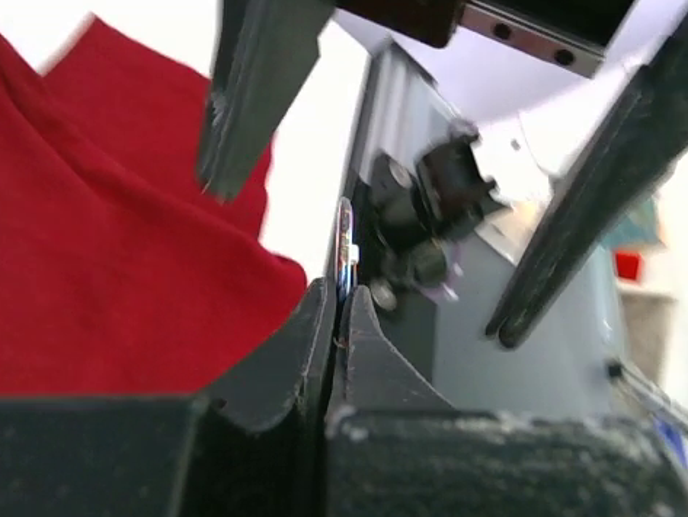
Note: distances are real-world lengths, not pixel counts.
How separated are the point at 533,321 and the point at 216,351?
0.32 m

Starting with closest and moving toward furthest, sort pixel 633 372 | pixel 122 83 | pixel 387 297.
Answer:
1. pixel 122 83
2. pixel 387 297
3. pixel 633 372

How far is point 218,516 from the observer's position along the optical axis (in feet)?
0.15

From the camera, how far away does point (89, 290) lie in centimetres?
37.6

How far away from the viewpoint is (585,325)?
85.8 cm

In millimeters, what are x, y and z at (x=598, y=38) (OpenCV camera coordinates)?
(69, -59, 149)

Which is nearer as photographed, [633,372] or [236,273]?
[236,273]

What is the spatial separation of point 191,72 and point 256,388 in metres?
0.48

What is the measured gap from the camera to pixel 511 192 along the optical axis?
1.590 ft

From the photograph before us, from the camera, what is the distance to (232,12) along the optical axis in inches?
5.17

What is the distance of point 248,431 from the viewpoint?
0.135 ft

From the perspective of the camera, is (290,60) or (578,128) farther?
(578,128)

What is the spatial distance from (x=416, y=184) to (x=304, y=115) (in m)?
0.14

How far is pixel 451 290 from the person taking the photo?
65.3cm

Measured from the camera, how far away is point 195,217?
0.43 metres

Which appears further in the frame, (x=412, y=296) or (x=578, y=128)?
(x=412, y=296)

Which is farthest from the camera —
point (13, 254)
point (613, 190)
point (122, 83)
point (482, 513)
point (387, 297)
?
point (387, 297)

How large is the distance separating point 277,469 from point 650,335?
4.336ft

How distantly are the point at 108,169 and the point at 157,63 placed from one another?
127 millimetres

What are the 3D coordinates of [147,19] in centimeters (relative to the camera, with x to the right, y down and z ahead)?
(-17.4, -21.1, 49.9)

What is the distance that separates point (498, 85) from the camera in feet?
2.63

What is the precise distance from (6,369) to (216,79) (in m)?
0.27

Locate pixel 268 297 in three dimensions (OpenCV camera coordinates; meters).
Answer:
(-0.058, 0.030, 0.448)
